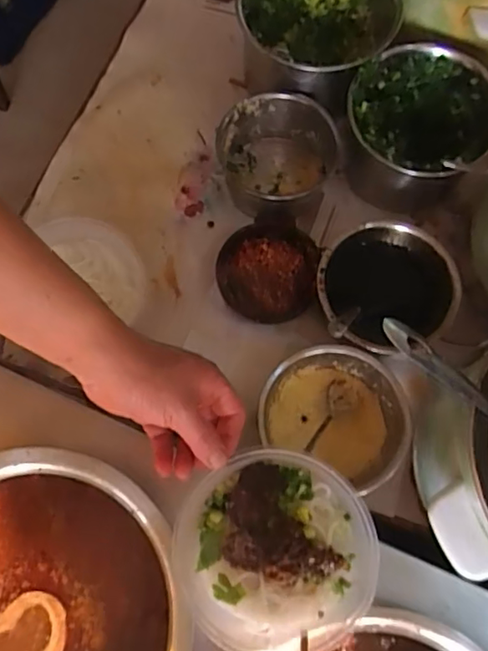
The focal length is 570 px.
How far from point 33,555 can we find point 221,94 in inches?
22.19

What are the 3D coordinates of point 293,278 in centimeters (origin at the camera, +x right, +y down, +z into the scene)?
(5.2, -5.0, 60.6)

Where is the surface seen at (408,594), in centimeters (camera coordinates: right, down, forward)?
(13.7, 22.5, 49.3)

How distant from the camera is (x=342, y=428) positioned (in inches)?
22.89

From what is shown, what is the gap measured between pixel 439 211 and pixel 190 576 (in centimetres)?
48.2

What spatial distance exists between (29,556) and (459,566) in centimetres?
34.6

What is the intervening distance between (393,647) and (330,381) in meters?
0.24

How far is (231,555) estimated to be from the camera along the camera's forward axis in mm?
438

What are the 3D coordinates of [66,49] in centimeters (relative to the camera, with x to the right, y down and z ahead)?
(-49.0, -76.0, 152.6)

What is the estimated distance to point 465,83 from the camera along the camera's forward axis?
62.4 centimetres

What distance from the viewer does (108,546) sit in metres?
0.49

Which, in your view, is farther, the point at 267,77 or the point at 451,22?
the point at 267,77

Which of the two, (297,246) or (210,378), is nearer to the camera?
(210,378)

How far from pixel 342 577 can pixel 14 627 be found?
27.4 cm

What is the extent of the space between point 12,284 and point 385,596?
15.44 inches

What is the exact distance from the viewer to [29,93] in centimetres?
147.5

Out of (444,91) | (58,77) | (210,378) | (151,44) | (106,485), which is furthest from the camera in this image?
(58,77)

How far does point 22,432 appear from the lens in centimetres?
54.5

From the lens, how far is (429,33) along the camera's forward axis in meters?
0.62

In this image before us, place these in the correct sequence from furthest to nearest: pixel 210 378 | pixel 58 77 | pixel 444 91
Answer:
pixel 58 77 > pixel 444 91 > pixel 210 378

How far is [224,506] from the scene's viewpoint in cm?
45.2

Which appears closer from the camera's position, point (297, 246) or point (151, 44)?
point (297, 246)

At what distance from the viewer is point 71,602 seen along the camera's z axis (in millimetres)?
481
